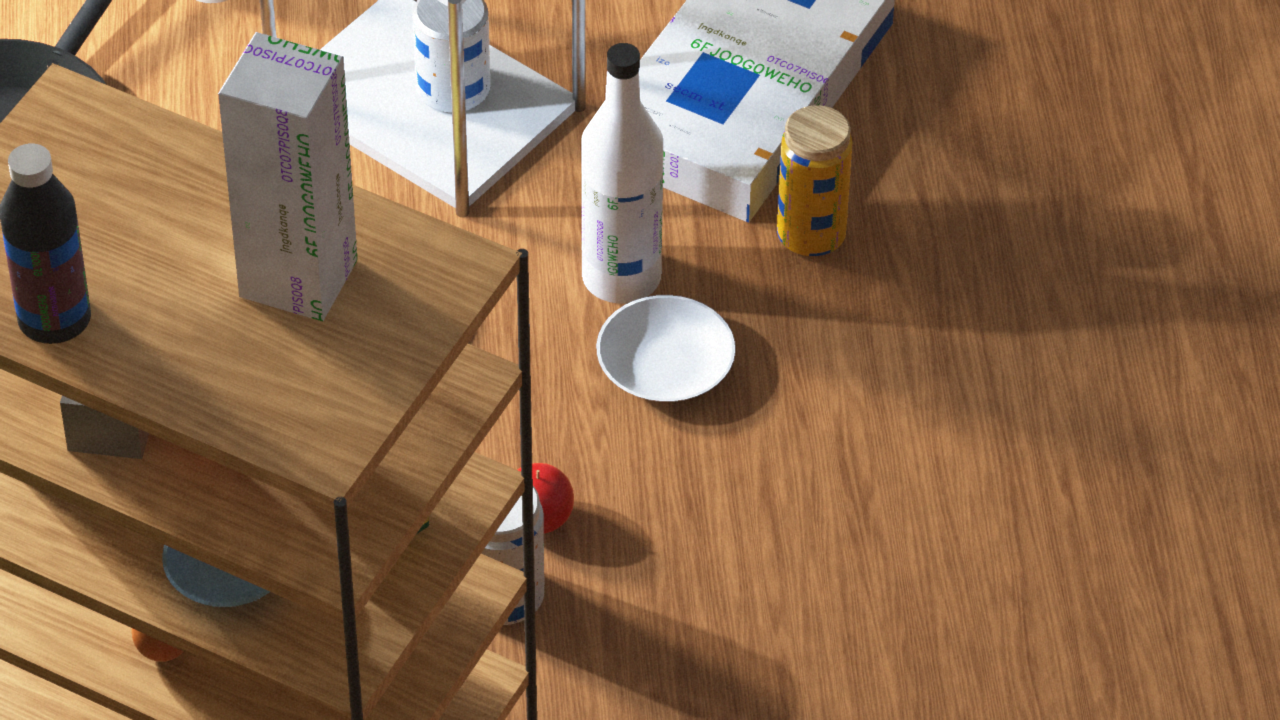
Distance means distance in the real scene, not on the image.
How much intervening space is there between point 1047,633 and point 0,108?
1186 mm

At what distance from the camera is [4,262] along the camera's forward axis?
3002 mm

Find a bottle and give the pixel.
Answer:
(622, 188)

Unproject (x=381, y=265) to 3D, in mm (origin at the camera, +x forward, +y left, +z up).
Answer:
(3003, 192, 70)

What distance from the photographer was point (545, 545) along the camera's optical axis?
12.101 ft

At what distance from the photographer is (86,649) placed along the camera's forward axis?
10.706 ft

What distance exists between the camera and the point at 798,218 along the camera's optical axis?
387.3cm

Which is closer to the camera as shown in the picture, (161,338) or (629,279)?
(161,338)

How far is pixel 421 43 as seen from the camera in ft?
12.973

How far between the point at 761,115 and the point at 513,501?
858 millimetres

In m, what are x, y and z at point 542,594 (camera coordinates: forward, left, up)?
(3.633, 0.087, -0.210)

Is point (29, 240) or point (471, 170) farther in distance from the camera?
point (471, 170)

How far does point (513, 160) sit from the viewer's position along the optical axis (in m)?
3.984

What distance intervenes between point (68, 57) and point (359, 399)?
1.206 meters

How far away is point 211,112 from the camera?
4034 mm

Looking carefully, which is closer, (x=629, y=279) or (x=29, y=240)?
(x=29, y=240)

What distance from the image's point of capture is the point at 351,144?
4.006 metres

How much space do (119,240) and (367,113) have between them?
40.01 inches
